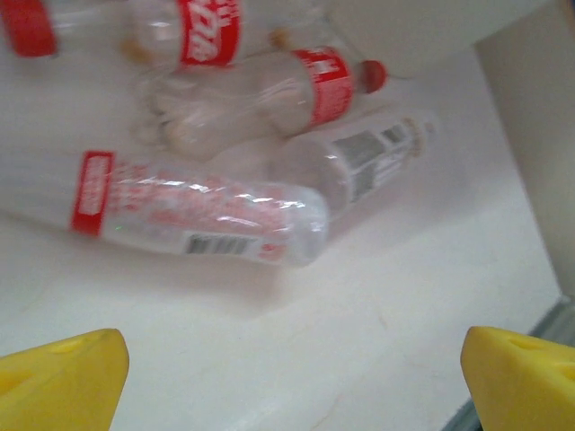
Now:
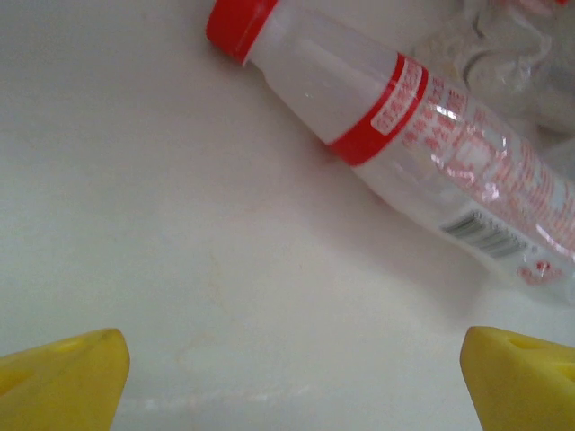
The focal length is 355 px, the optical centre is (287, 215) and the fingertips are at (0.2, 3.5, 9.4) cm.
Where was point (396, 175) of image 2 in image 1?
[125, 234]
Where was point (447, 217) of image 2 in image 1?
[179, 245]
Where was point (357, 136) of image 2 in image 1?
[79, 221]
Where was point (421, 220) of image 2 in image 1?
[169, 252]
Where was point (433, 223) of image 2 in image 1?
[177, 251]
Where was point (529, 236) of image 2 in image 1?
[245, 233]
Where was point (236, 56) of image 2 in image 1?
out of view
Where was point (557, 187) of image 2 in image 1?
[249, 193]
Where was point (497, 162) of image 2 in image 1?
[187, 198]
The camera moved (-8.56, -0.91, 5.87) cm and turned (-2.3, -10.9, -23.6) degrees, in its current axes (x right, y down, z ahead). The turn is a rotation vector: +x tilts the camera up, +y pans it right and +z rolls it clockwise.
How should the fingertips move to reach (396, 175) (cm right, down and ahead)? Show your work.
In image 1: (125, 234)
Lens distortion: small
Without the rotation = (125, 234) rotated by (2.3, 10.9, 23.6) degrees = (207, 170)
Parallax in x = 207 - 396 = -189 px
Pixels from centre = 207 - 287 = -80 px
Depth = (focal length × move right - pixels from centre × move ahead) / parallax = (355 × (-8.56) - (-80) × 5.87) / (-189) = (-3038.8 - (-469.6)) / (-189) = -2569.2 / (-189) = 13.6 cm
Right of the camera = (x - centre x) × depth / focal length = (396 - 287) × 13.6 / 355 = 4.2 cm
Down from the camera = (y - centre y) × depth / focal length = (175 - 215) × 13.6 / 355 = -1.5 cm
Offset = (right, down, depth) - fingertips = (4.2, -1.5, 13.6) - (0.2, 3.5, 9.4) = (4.0, -5.0, 4.2) cm
Between the fingers? no
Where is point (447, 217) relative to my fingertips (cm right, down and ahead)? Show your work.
In image 1: (179, 245)
Lens distortion: small
Without the rotation = (179, 245) rotated by (2.3, 10.9, 23.6) degrees = (248, 200)
Parallax in x = 248 - 447 = -199 px
Pixels from centre = 248 - 287 = -39 px
Depth = (focal length × move right - pixels from centre × move ahead) / parallax = (355 × (-8.56) - (-39) × 5.87) / (-199) = (-3038.8 - (-228.93)) / (-199) = -2809.87 / (-199) = 14.1 cm
Right of the camera = (x - centre x) × depth / focal length = (447 - 287) × 14.1 / 355 = 6.4 cm
Down from the camera = (y - centre y) × depth / focal length = (217 - 215) × 14.1 / 355 = 0.1 cm
Offset = (right, down, depth) - fingertips = (6.4, 0.1, 14.1) - (0.2, 3.5, 9.4) = (6.2, -3.4, 4.7) cm
Between the fingers? no
